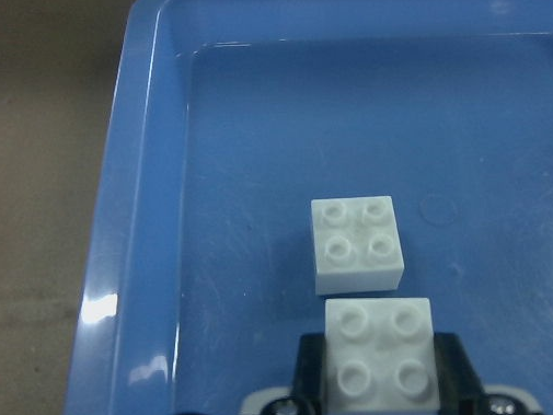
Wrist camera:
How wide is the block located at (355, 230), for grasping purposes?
3.1 centimetres
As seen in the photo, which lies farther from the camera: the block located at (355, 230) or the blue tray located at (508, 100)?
the blue tray
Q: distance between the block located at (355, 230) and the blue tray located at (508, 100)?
12.6 centimetres
